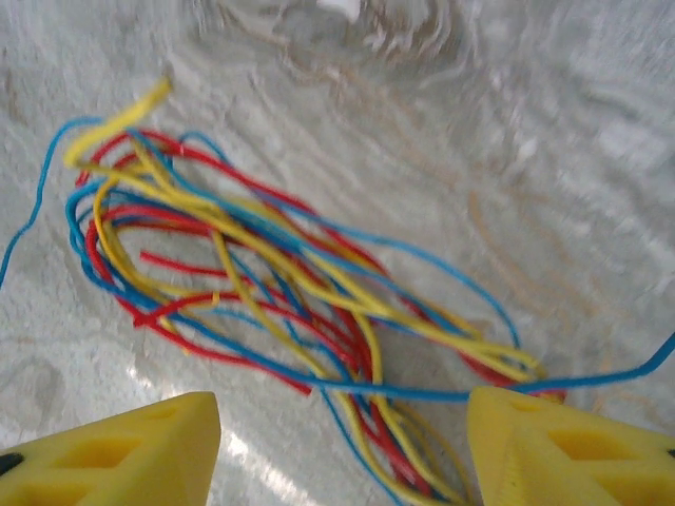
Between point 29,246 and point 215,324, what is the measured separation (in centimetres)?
10.0

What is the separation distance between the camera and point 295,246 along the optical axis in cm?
14.6

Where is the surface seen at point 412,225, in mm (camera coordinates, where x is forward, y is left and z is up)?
(160, -29, 11)

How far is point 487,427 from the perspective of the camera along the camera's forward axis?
8.3cm

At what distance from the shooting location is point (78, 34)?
202mm

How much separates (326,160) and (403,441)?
0.11 metres

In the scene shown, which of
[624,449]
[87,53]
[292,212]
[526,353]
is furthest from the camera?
[87,53]

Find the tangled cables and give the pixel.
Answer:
(301, 283)

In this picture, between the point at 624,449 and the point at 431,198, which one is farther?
the point at 431,198

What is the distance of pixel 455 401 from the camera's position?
0.467 feet

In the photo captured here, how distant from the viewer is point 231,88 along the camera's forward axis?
183mm

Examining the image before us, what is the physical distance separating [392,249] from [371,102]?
0.06 metres

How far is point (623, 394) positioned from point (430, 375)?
0.06 meters

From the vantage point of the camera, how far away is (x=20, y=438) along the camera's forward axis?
0.17 metres

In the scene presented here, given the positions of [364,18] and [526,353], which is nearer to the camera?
[526,353]

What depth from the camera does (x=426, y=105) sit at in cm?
16.7

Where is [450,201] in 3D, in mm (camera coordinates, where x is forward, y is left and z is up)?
(159, -43, 20)

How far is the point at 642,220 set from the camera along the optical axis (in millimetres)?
146
